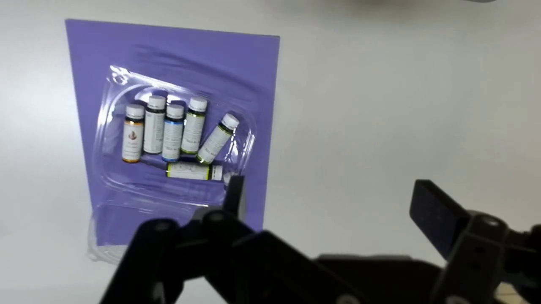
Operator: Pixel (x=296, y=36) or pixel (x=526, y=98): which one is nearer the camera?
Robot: Pixel (x=296, y=36)
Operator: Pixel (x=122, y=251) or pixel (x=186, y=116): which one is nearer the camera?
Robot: Pixel (x=186, y=116)
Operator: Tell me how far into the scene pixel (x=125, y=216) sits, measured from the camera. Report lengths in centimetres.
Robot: 46.8 centimeters
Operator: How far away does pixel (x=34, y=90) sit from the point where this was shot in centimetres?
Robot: 38.4 centimeters
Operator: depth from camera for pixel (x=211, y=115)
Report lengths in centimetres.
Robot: 43.4 centimeters
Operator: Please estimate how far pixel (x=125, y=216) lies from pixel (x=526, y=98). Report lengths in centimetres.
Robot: 67.8 centimeters
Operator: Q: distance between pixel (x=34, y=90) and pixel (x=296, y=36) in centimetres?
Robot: 33.8 centimeters
